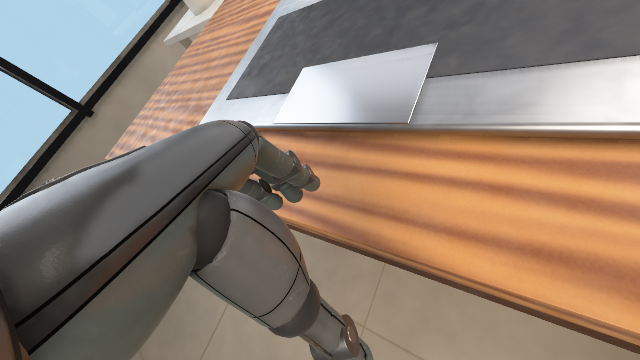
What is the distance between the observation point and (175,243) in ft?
0.224

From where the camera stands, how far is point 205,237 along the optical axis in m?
0.080

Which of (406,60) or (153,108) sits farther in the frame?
(153,108)

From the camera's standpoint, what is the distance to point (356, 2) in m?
0.548

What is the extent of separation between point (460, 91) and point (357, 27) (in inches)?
10.91

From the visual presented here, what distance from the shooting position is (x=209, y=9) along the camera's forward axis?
151.6 centimetres

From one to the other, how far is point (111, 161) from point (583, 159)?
333mm

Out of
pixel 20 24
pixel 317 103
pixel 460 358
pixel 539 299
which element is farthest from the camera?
pixel 20 24

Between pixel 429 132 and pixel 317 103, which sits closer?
pixel 429 132

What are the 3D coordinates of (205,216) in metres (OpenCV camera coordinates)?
(-0.035, 0.011, 0.081)

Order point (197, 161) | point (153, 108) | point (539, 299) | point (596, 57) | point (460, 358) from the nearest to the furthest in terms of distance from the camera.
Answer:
point (197, 161) < point (539, 299) < point (596, 57) < point (460, 358) < point (153, 108)

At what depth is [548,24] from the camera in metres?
0.292

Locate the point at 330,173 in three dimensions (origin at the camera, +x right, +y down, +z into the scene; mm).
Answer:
(15, -9, 382)

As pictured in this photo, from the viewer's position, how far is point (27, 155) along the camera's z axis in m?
1.807

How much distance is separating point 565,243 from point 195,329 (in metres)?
1.597

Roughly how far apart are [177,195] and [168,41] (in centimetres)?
218.1

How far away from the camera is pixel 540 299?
0.204m

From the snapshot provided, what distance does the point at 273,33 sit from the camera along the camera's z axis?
0.706 m

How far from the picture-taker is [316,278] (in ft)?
3.761

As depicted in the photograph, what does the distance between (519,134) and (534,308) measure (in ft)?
0.531

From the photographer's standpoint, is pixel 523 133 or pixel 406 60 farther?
pixel 406 60

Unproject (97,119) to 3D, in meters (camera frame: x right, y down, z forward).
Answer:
(-1.749, -0.476, 2.077)
